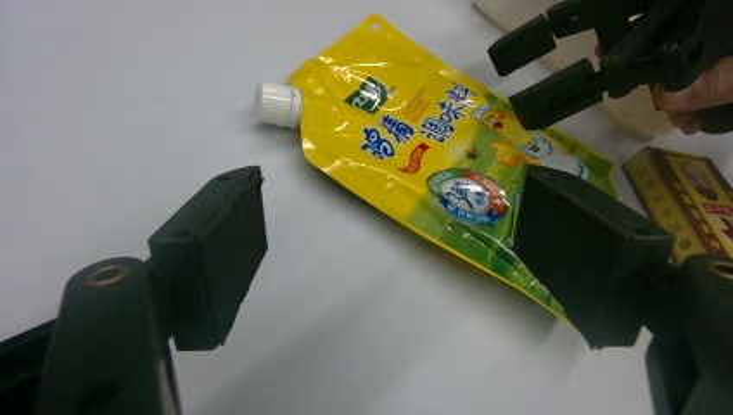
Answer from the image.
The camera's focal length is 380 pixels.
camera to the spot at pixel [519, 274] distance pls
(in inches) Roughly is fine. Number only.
7
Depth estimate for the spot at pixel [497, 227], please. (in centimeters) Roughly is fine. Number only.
18
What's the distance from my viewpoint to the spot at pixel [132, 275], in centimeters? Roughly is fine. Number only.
7
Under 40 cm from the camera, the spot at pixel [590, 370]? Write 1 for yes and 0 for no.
1
